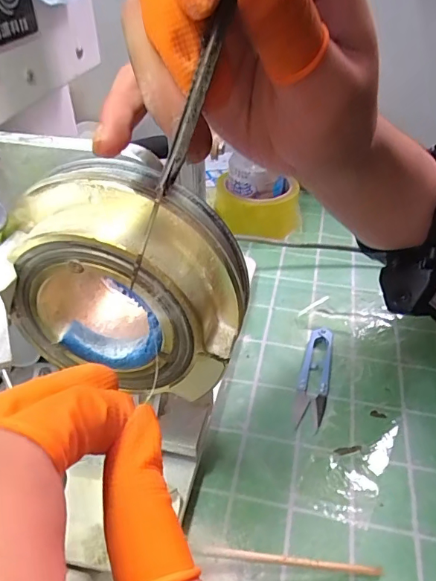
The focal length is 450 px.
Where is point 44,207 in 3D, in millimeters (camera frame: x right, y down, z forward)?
(-76, -36, 199)

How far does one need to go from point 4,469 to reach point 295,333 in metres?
0.334

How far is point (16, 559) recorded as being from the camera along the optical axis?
83 millimetres

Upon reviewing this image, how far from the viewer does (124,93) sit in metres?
0.162

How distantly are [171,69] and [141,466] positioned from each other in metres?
0.117

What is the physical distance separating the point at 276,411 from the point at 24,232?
224 mm

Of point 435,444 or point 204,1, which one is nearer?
point 204,1

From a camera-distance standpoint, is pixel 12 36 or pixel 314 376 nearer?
pixel 12 36

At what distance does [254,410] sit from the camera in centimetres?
34.3

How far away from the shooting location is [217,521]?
278 millimetres

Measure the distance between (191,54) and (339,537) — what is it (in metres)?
0.271

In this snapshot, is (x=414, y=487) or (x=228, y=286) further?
(x=414, y=487)

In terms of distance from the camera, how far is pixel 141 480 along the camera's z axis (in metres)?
0.125

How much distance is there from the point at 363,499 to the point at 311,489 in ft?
0.111

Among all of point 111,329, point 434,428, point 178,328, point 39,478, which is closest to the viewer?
point 39,478

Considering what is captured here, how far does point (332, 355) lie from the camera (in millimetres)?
383

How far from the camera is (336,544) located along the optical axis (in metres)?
0.267

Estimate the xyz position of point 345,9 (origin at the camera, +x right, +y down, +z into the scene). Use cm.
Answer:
(4.4, -9.6, 15.9)

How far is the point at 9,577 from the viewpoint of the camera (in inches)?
3.17

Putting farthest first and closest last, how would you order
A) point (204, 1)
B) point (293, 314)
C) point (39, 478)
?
point (293, 314) > point (204, 1) > point (39, 478)

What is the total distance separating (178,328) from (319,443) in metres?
0.182

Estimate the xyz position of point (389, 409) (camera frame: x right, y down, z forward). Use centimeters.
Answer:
(13.3, 9.3, 34.6)

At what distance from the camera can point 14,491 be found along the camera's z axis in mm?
90
